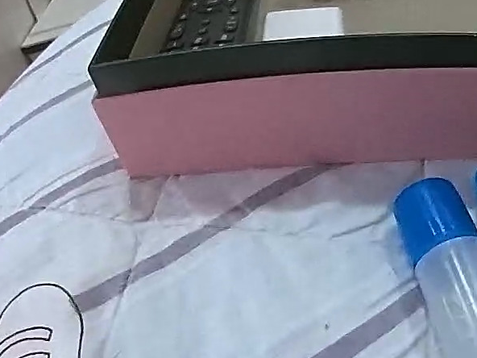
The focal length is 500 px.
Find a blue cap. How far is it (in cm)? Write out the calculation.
Pixel: (433, 215)
Endpoints: (400, 231), (463, 202)
Apparent size = sqrt((463 - 400)**2 + (231 - 202)**2) = 69 px
Real size ~ 2.4 cm
Depth = focal length * real size / apparent size = 500 * 2.4 / 69 = 17.4 cm
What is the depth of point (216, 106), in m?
0.178
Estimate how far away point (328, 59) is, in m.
0.163
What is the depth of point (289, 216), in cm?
18.8
